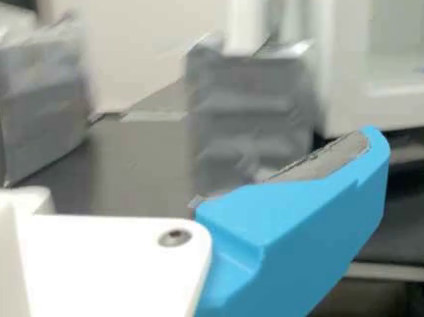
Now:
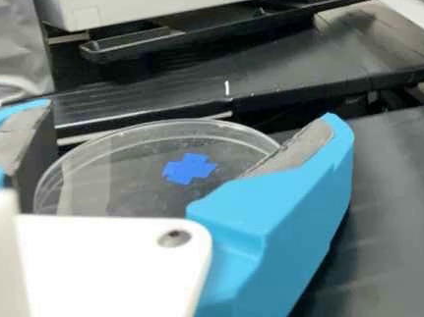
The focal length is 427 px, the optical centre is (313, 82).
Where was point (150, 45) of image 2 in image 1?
[404, 164]
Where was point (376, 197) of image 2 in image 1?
out of view
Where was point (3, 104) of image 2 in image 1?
hidden
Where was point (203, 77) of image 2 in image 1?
out of view
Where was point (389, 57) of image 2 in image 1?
out of view
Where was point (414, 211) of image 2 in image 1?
out of view
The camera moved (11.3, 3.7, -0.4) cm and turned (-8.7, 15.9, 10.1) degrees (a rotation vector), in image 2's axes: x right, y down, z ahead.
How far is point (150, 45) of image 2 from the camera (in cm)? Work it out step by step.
In image 1: (404, 164)
Lens distortion: small
Corrected for the turn = (404, 164) rotated by (8.7, -15.9, -10.1) degrees = (291, 91)
Disparity in x = 291 − 150 = 141 px
Pixels from centre = 291 − 313 = -22 px
Depth = (focal length × move right − pixels from centre × move ahead) ÷ disparity = (427 × 11.3 − (-22) × (-0.4)) ÷ 141 = (4825.1 − 8.8) ÷ 141 = 4816.3 ÷ 141 = 34.2 cm
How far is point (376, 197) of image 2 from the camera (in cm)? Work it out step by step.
In image 1: out of view, so can't triangulate
Depth ≈ 16.7 cm
